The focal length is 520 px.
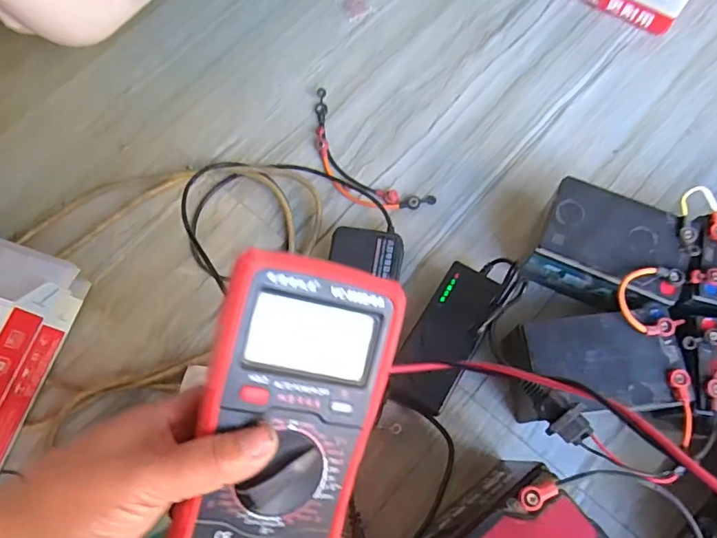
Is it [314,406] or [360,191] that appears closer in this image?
[314,406]

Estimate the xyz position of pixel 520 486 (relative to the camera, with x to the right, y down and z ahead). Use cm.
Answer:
(12.8, 17.2, 40.9)

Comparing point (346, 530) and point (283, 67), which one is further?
point (283, 67)

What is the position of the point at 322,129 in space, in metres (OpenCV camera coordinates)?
(-0.050, -0.193, 0.715)

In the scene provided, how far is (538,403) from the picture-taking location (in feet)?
1.58

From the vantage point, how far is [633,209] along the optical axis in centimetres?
55.4

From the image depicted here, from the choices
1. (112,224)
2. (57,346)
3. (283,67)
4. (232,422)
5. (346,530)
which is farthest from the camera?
(283,67)

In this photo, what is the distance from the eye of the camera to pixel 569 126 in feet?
2.29

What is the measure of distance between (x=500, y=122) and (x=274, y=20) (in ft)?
1.23

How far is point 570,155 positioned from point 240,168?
1.437ft

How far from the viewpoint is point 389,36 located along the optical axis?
2.524 feet

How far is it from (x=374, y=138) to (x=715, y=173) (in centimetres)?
44.6

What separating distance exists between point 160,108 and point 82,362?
364 mm

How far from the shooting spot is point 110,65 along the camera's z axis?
764 millimetres

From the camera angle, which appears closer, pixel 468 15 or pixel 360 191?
pixel 360 191

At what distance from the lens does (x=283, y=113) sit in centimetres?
72.4

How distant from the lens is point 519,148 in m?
0.69

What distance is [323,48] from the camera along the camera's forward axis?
2.501 feet

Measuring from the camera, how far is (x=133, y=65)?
0.76 metres

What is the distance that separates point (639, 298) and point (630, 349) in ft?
0.23

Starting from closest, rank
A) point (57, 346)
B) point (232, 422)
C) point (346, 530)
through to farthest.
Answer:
point (232, 422)
point (346, 530)
point (57, 346)

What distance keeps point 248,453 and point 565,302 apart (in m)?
0.49

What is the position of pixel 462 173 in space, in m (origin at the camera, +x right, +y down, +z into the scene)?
(0.137, -0.126, 0.684)
